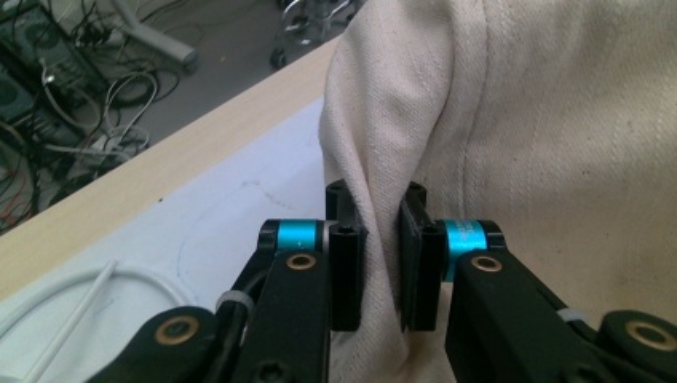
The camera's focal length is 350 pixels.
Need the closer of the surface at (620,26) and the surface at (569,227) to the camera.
When the surface at (620,26) and the surface at (569,227) are compared by distance to the camera, the closer is the surface at (620,26).

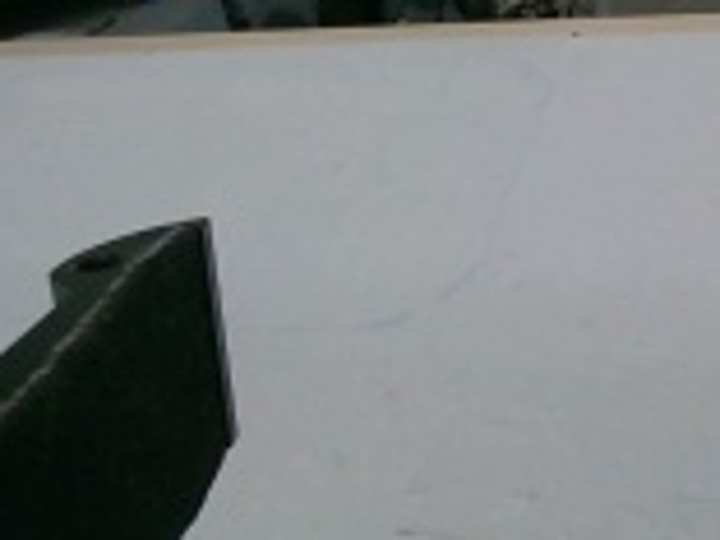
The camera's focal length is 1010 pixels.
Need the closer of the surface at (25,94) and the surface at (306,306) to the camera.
When the surface at (25,94) and the surface at (306,306) are compared by distance to the camera, the closer is the surface at (306,306).

